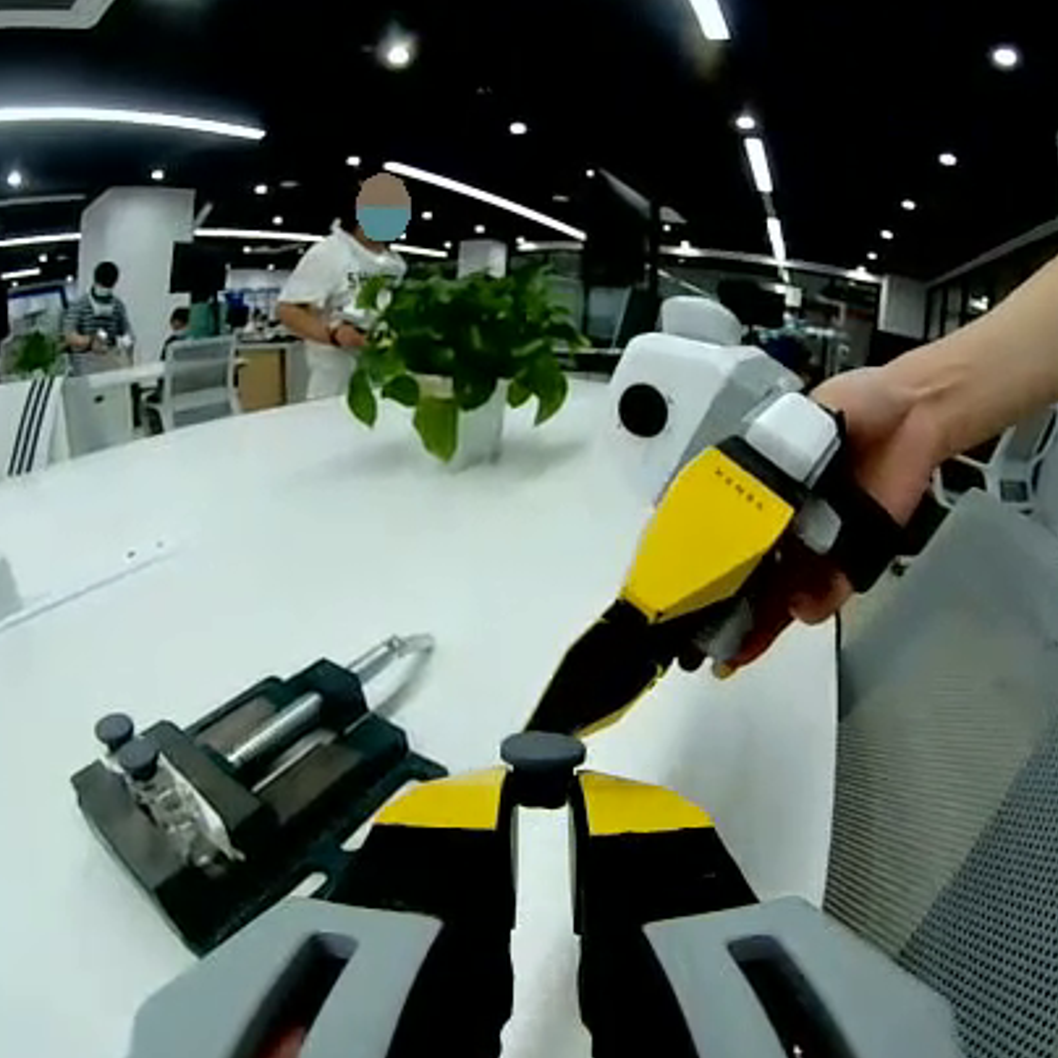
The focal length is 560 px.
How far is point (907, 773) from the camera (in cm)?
22.1
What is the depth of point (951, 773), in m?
0.192
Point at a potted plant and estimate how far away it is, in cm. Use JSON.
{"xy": [462, 346], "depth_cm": 69.1}
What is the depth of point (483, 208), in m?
5.166
